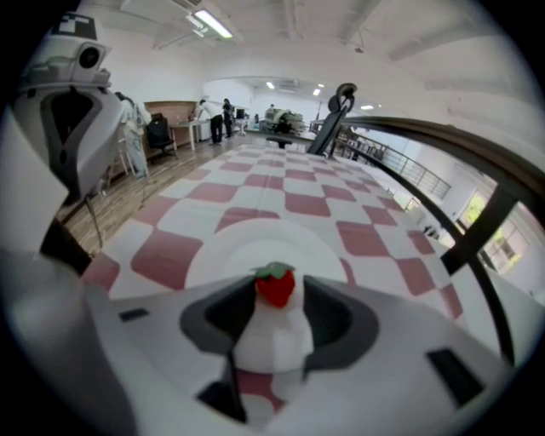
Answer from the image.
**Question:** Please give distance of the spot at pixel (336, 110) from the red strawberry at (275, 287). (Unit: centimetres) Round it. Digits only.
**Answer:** 89

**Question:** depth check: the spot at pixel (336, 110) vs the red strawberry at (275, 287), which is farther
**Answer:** spot at pixel (336, 110)

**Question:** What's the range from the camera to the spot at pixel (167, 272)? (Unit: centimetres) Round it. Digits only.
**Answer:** 13

